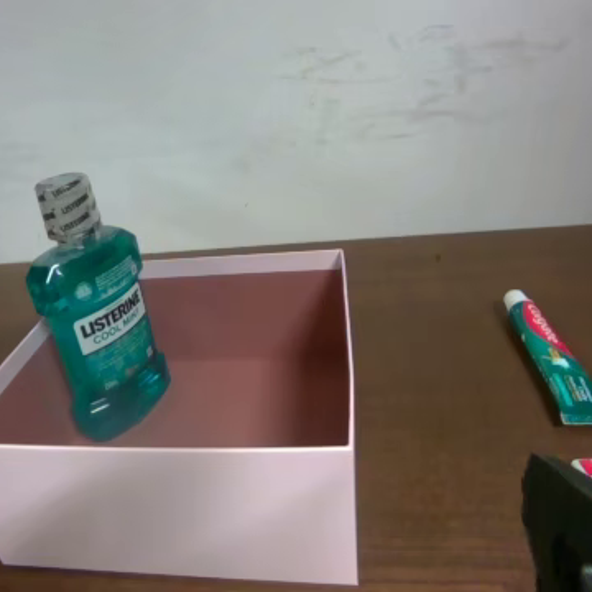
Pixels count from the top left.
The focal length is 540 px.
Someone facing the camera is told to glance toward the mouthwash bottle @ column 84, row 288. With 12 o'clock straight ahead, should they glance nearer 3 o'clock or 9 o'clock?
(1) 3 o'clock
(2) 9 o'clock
(1)

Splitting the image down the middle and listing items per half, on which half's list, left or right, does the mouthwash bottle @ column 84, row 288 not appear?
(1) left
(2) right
(2)

